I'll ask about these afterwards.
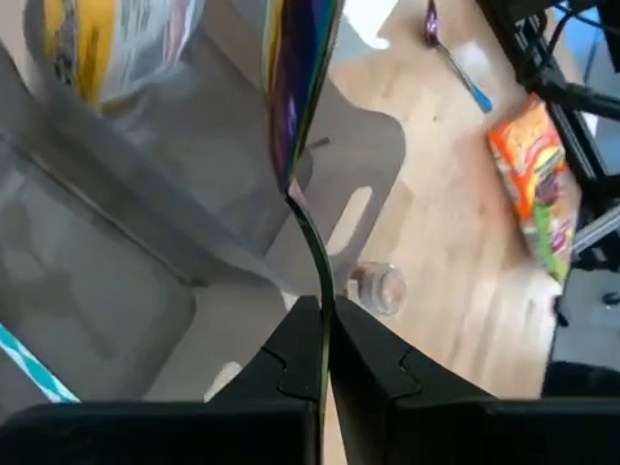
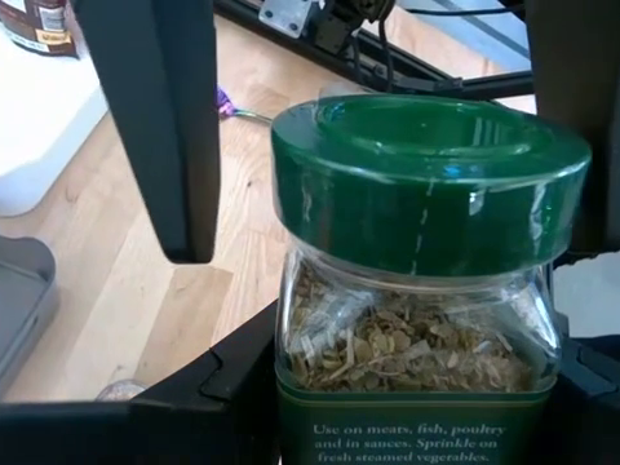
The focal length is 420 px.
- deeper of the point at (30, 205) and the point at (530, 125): point at (30, 205)
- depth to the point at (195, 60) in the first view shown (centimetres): 27.6
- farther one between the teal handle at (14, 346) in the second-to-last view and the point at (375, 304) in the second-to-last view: point at (375, 304) in the second-to-last view
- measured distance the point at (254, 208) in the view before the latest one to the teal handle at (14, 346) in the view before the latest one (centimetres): 16.8
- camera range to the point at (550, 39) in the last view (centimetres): 7.5
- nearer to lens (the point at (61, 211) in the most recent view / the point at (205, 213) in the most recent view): point at (205, 213) in the most recent view
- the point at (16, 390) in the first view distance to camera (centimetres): 19.8
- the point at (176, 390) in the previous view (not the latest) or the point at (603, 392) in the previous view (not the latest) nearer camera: point at (176, 390) in the previous view (not the latest)
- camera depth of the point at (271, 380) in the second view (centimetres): 7.6
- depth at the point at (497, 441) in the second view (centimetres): 5.9
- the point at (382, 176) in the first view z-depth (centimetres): 28.5
